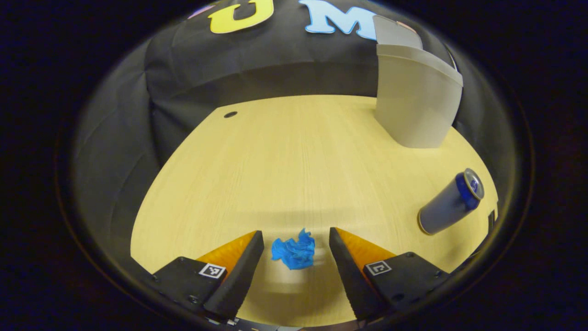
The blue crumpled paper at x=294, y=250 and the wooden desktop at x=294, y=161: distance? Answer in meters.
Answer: 0.176 m
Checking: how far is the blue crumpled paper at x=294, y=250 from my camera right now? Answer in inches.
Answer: 5.9 in
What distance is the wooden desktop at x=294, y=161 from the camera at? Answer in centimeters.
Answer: 27.3 cm
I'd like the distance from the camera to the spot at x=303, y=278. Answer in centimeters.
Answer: 12.7 cm
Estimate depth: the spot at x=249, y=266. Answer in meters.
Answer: 0.092 m
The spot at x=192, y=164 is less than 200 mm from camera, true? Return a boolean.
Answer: false
